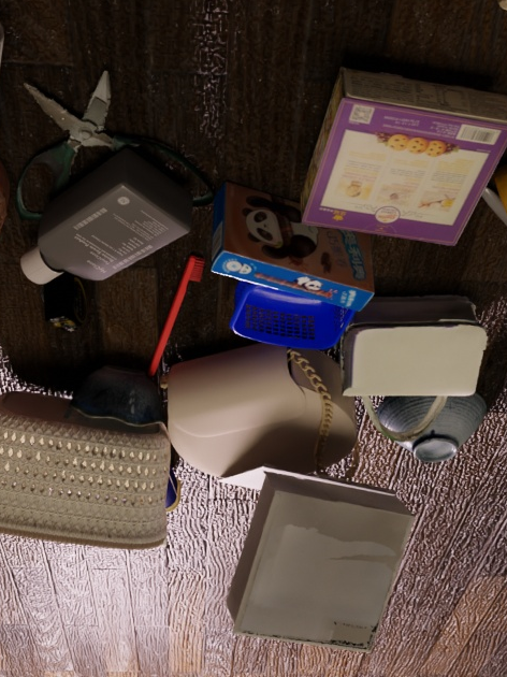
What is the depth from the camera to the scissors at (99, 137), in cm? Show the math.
Opposite edges: (16, 187), (214, 188)
Physical size parallel to the image plane ≈ 17.7 cm
Size in pixels = √((214 - 16)² + (188 - 187)²) = 198 px
Focal length ≈ 990 px
Distance = focal length · physical size / size in pixels = 990 · 17.7 / 198 = 88.5 cm
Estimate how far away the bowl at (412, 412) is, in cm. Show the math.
Opposite edges: (376, 413), (487, 408)
Physical size parallel to the image plane ≈ 13.5 cm
Size in pixels = √((487 - 376)² + (413 - 408)²) = 111 px
Distance = focal length · physical size / size in pixels = 990 · 13.5 / 111 = 120.4 cm
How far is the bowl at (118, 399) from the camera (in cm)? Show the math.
Opposite edges: (72, 397), (165, 415)
Physical size parallel to the image plane ≈ 10.7 cm
Size in pixels = √((165 - 72)² + (415 - 397)²) = 95 px
Distance = focal length · physical size / size in pixels = 990 · 10.7 / 95 = 111.5 cm
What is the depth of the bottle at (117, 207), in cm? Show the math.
Opposite edges: (23, 272), (180, 183)
Physical size parallel to the image plane ≈ 16.5 cm
Size in pixels = √((180 - 23)² + (272 - 183)²) = 180 px
Distance = focal length · physical size / size in pixels = 990 · 16.5 / 180 = 90.8 cm
